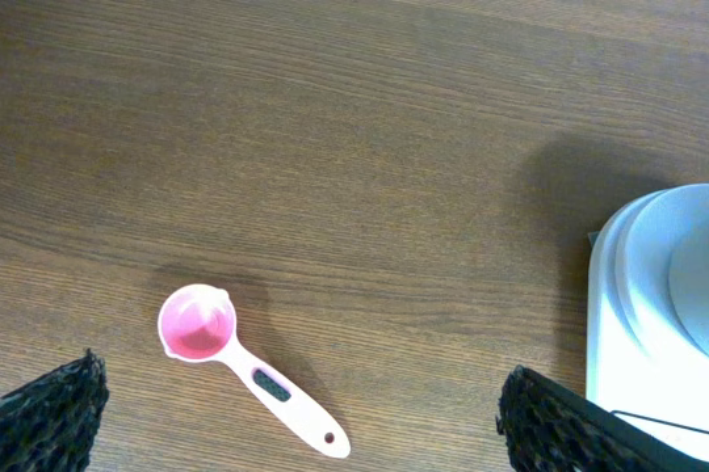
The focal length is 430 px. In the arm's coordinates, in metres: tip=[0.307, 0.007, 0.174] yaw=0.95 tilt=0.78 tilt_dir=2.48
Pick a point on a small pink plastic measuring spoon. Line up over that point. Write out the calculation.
Small pink plastic measuring spoon: pixel (197, 316)
Where the gripper would land: (296, 382)
Error right in the image ≈ -0.064 m
Error up in the image ≈ 0.040 m
Image right, in the arm's axes = (cos(yaw), sin(yaw)) = (cos(0.95), sin(0.95)) = (0.582, 0.813)
Image up, in the arm's axes = (-sin(yaw), cos(yaw)) = (-0.813, 0.582)
Move = error right · image right + error up · image up = -0.064 · (0.582, 0.813) + 0.040 · (-0.813, 0.582) = (-0.070, -0.029) m
Goal = tip + move = (0.307, 0.007) + (-0.070, -0.029) = (0.237, -0.022) m
Length of the move = √((-0.070)² + (-0.029)²) = 0.076 m
Lined up to begin with (within 0.02 m)? 0.076 ≥ 0.02, so no
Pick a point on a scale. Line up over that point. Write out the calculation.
Scale: pixel (658, 382)
Where the gripper would land: (296, 382)
Error right in the image ≈ 0.222 m
Error up in the image ≈ 0.001 m
Image right, in the arm's axes = (cos(yaw), sin(yaw)) = (cos(0.95), sin(0.95)) = (0.582, 0.813)
Image up, in the arm's axes = (-sin(yaw), cos(yaw)) = (-0.813, 0.582)
Move = error right · image right + error up · image up = 0.222 · (0.582, 0.813) + 0.001 · (-0.813, 0.582) = (0.128, 0.181) m
Goal = tip + move = (0.307, 0.007) + (0.128, 0.181) = (0.435, 0.188) m
Length of the move = √(0.128² + 0.181²) = 0.222 m
Lined up to begin with (within 0.02 m)? 0.222 ≥ 0.02, so no
